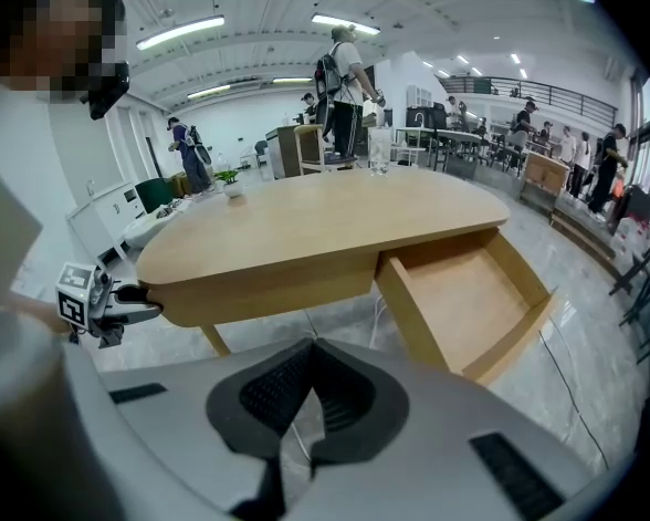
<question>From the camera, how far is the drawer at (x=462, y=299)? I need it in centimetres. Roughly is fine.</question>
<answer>27cm.</answer>
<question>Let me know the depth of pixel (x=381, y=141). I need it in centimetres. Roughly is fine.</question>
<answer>46cm.</answer>
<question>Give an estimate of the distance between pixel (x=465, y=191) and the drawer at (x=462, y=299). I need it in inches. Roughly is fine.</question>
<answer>13in.</answer>
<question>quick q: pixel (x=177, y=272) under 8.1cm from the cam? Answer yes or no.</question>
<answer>No.</answer>
